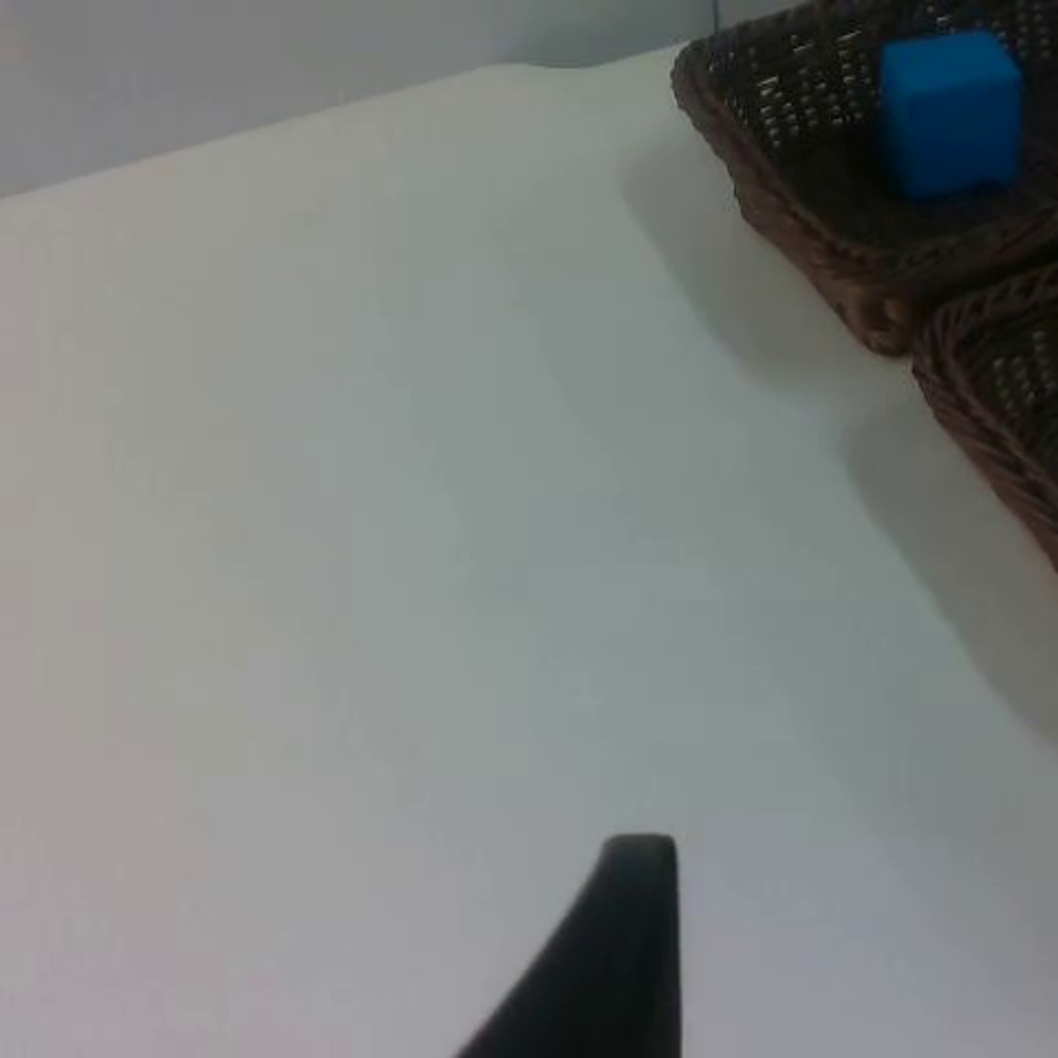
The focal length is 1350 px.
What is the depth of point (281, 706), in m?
0.47
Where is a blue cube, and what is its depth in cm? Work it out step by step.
Location: (953, 89)
Opposite edges: (883, 123), (1021, 104)
Size in the image = sqrt((1021 - 883)**2 + (123 - 104)**2) = 139 px
True size ~ 5.9 cm
Distance from the camera = focal length * true size / size in the image = 1350 * 5.9 / 139 = 57.3 cm
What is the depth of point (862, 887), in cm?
41.8
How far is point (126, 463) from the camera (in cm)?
55.6
